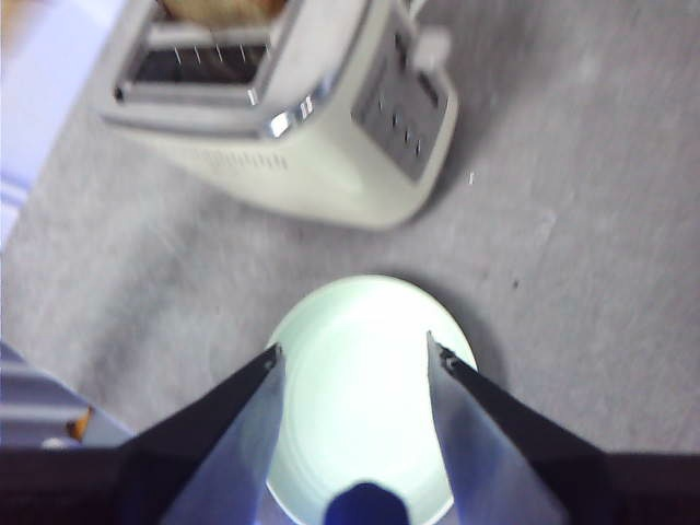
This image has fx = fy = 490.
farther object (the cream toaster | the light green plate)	The light green plate
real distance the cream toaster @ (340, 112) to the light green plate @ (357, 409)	23.5 centimeters
